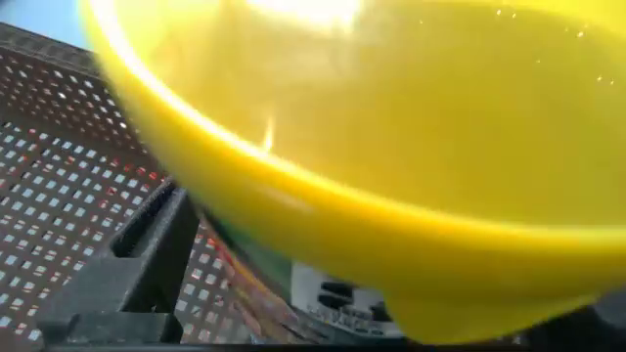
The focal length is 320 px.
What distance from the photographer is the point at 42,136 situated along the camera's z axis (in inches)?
9.89

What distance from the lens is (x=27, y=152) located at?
24.7cm

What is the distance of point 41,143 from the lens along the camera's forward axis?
0.822 ft

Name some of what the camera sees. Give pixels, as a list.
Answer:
- yellow lid (392, 147)
